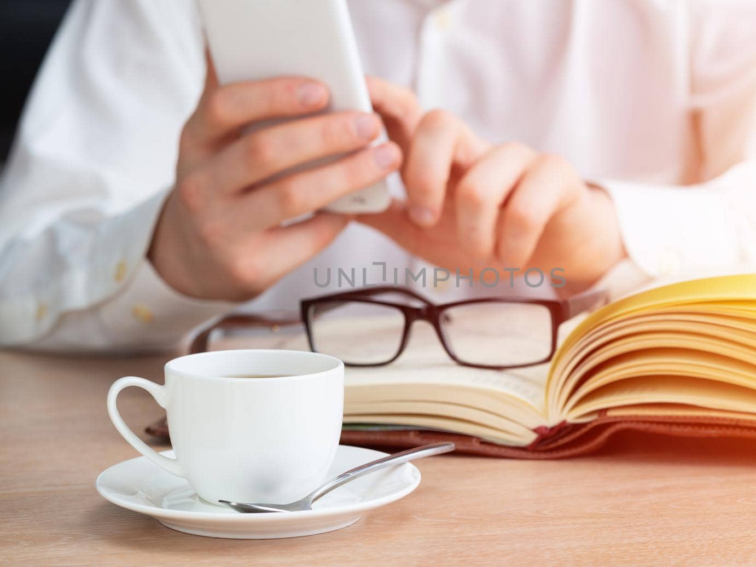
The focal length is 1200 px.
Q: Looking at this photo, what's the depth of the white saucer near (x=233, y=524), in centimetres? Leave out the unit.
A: 46.2
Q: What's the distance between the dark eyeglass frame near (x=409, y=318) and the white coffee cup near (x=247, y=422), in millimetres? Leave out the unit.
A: 204
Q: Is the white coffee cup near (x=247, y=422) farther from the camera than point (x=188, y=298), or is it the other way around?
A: point (x=188, y=298)
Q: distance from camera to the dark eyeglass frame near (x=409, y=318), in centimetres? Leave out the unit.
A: 66.2
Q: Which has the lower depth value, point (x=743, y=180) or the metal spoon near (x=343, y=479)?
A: metal spoon near (x=343, y=479)
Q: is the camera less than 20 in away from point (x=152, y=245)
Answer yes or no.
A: no
